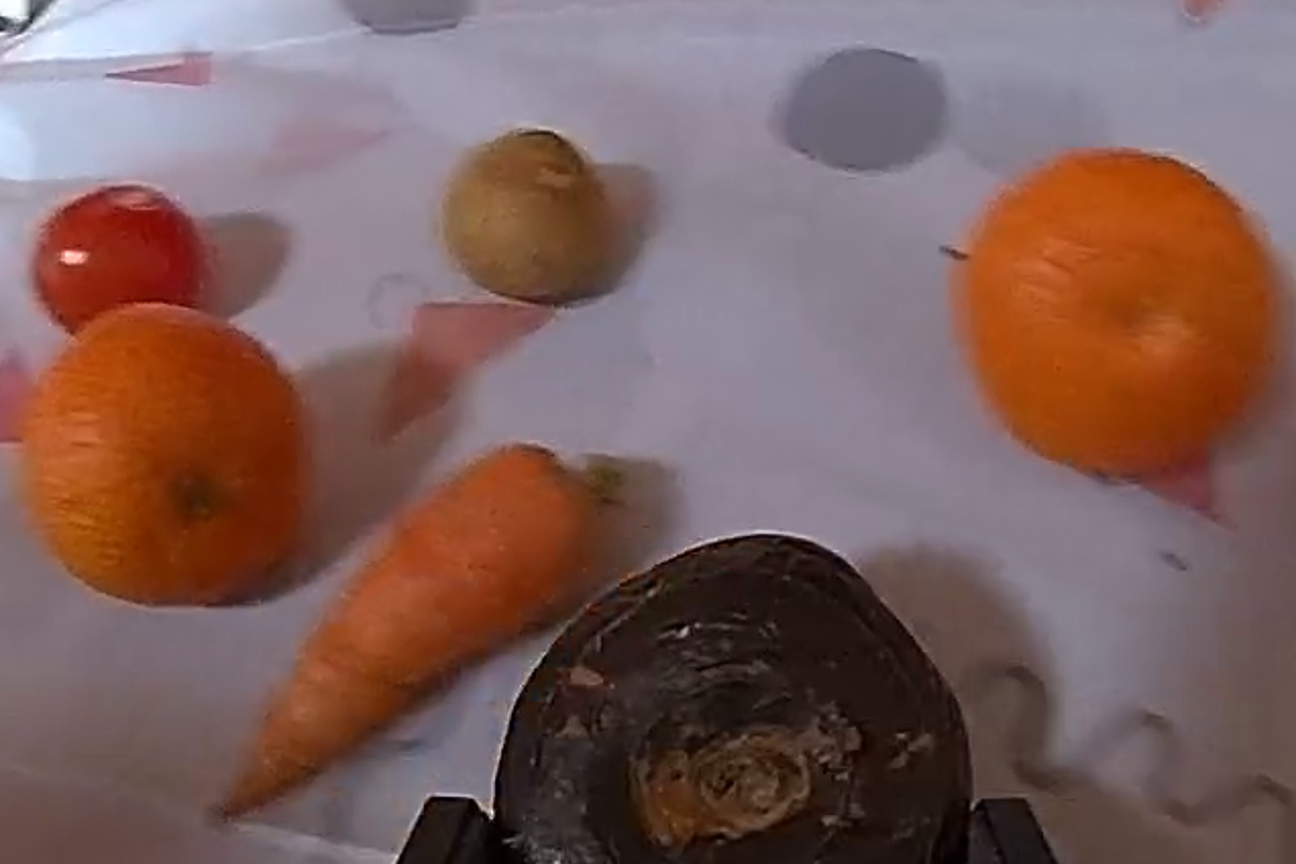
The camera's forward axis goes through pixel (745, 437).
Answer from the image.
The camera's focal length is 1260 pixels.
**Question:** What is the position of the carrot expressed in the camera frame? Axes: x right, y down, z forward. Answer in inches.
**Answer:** [-1.0, 0.3, 5.6]

